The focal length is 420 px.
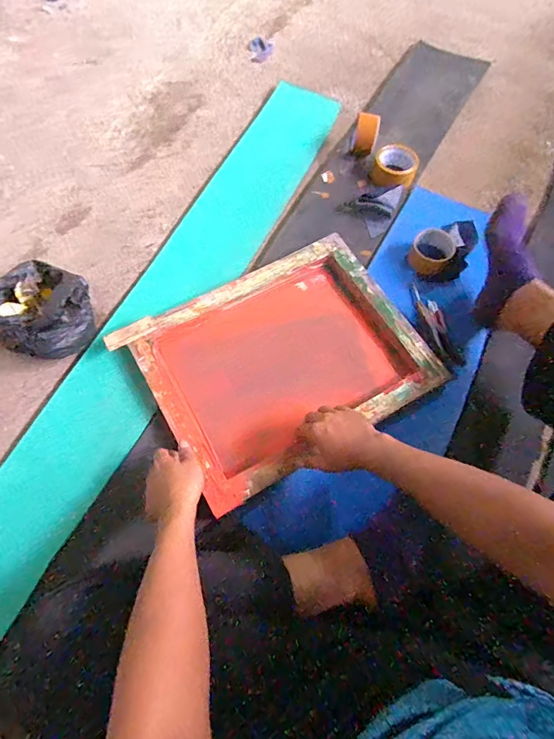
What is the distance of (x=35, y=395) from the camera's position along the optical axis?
0.766 metres

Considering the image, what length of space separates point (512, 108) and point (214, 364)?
0.944m

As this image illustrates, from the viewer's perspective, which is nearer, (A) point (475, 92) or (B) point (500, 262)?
(B) point (500, 262)

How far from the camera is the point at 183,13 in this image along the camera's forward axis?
1.124m

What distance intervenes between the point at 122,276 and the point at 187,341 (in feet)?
0.720

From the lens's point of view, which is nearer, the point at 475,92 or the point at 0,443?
the point at 0,443

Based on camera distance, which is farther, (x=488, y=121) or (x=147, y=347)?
(x=488, y=121)

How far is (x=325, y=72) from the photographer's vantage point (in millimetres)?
1109

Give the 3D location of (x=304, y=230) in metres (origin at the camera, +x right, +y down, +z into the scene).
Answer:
(0.059, -0.291, 0.875)

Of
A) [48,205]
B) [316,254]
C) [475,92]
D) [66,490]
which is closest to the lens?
[66,490]

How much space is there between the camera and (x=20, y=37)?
1083 millimetres

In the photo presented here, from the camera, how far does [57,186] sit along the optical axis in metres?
0.927

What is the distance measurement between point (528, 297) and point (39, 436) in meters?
0.851

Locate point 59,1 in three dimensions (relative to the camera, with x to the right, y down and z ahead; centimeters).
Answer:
(-60.5, -102.4, 115.7)

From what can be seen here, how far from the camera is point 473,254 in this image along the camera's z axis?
30.77 inches

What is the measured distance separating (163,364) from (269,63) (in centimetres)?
91.0

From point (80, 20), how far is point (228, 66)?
44.5 centimetres

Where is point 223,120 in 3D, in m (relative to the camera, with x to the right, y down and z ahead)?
(-0.131, -0.615, 1.027)

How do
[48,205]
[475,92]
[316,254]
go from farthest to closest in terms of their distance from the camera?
1. [475,92]
2. [48,205]
3. [316,254]

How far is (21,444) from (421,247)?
814mm

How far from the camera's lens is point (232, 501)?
654 millimetres

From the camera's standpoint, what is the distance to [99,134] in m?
0.977

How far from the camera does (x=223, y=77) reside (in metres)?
1.072
